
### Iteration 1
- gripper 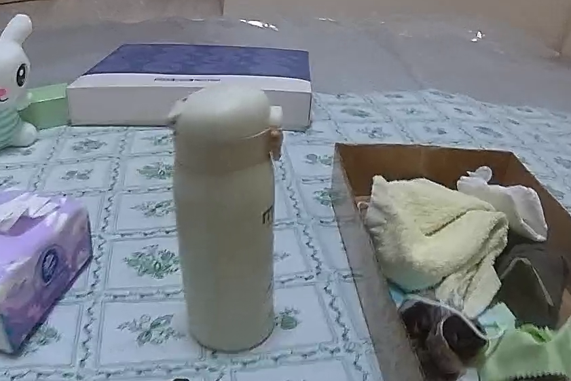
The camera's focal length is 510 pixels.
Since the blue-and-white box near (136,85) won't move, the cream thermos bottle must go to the left in the image to meet it.
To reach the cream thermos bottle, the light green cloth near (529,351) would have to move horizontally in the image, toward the left.
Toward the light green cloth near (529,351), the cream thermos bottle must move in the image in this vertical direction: down.
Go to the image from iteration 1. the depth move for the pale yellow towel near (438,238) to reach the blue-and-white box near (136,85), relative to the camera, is farther

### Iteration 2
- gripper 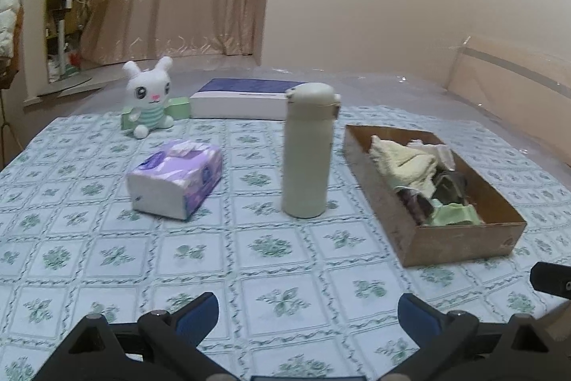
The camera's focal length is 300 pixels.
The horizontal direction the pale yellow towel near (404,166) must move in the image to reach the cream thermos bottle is left.
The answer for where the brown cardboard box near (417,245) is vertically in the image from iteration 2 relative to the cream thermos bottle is down.
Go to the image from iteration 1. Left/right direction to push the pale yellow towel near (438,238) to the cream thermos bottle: left.
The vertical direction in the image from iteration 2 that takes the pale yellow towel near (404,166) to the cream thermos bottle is up.
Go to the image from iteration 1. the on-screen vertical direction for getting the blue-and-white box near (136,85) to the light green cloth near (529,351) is down
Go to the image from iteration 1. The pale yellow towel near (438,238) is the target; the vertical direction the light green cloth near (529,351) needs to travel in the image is up.
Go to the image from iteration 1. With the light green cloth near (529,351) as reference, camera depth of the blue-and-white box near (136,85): farther.
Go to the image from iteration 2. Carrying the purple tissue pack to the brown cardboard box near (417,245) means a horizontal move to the right in the frame.
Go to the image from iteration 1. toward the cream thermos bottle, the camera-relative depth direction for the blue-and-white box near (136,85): closer
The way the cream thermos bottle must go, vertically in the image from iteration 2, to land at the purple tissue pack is down.
